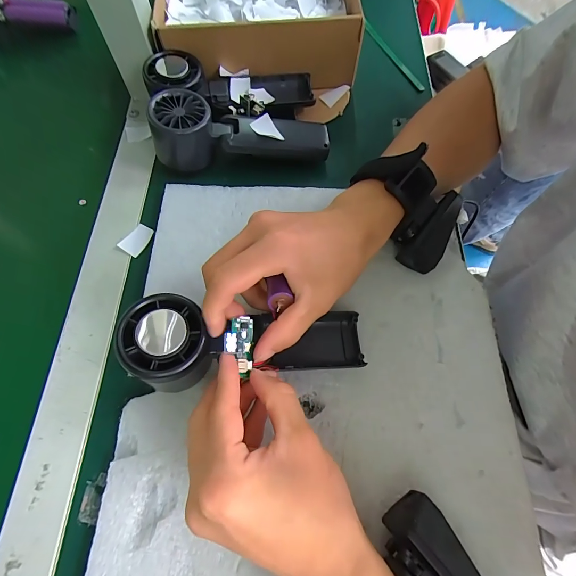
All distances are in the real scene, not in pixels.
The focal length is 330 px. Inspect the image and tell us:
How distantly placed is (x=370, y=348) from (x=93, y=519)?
0.737 feet

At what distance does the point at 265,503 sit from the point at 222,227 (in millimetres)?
218

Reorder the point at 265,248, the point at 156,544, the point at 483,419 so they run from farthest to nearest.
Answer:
the point at 483,419
the point at 156,544
the point at 265,248

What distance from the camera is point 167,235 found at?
11.51 inches

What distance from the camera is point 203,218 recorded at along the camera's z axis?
303mm

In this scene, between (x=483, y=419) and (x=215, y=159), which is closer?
(x=483, y=419)

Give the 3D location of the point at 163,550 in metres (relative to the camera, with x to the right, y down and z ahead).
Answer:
(-0.077, 0.163, 0.208)

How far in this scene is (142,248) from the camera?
0.980ft

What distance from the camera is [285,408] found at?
186 mm

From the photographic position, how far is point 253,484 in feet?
0.504

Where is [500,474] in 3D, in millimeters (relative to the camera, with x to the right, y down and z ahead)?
(143, 126, 226)

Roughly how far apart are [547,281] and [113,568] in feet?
1.137

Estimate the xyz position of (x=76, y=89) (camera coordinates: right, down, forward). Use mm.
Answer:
(-262, -246, 414)

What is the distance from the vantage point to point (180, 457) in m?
0.228

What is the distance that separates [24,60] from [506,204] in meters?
0.894

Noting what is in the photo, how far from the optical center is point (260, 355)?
21.1cm

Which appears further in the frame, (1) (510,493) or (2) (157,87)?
(2) (157,87)

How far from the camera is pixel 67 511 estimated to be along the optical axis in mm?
226

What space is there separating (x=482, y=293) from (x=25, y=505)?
0.369m

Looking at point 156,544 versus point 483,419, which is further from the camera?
point 483,419

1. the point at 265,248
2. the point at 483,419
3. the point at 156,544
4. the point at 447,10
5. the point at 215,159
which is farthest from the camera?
the point at 447,10

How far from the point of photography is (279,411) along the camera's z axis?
18.5 centimetres

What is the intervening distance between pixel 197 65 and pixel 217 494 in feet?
1.158
